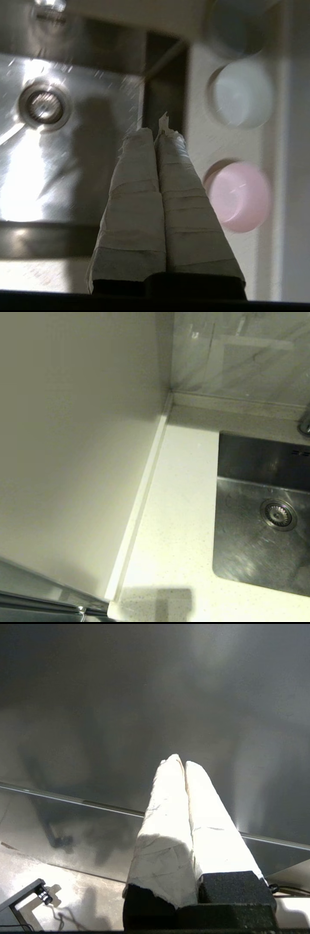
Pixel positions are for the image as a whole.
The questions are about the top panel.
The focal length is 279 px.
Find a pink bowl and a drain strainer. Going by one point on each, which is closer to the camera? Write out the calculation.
Pink bowl: at (239, 196), depth ~ 49.0 cm
Drain strainer: at (43, 105), depth ~ 63.7 cm
Comparison: 49.0 < 63.7
Closer to the camera: pink bowl
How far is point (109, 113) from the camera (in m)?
0.670
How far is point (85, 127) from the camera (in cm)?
65.6
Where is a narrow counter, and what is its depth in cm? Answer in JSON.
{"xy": [197, 141], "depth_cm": 48.1}
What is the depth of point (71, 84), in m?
0.659
